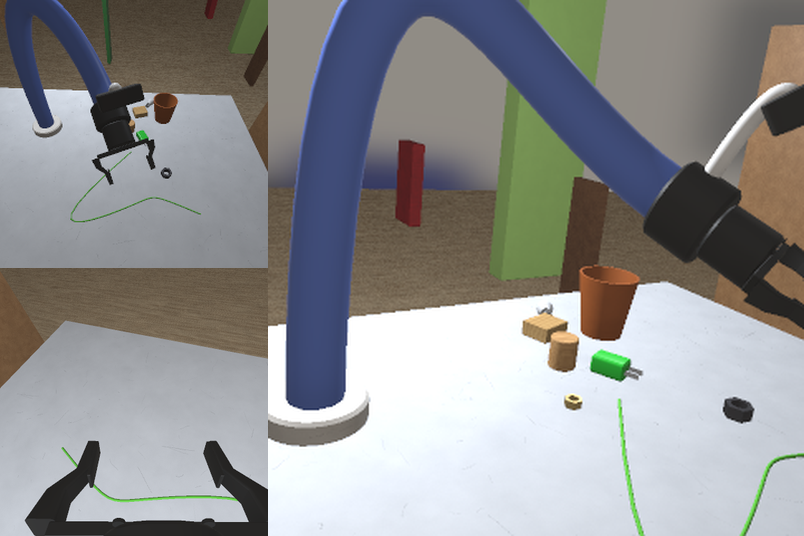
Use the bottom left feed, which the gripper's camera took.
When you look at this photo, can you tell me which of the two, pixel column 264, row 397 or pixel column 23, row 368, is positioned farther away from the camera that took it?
pixel column 23, row 368
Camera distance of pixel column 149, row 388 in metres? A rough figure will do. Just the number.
0.36
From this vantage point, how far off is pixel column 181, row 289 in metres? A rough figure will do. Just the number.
1.70
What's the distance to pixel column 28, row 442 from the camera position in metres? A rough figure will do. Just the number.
0.32
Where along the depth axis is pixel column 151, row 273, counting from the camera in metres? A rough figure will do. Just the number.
1.93
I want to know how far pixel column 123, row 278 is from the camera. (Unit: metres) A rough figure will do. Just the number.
1.94
